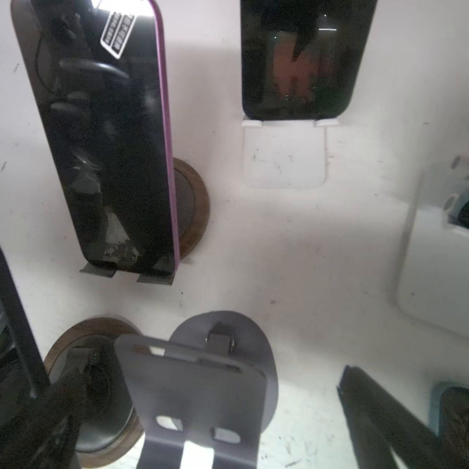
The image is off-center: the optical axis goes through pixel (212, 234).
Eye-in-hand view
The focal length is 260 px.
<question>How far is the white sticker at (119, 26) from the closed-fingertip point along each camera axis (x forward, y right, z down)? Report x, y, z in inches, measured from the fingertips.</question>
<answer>(0.7, -1.6, -5.3)</answer>
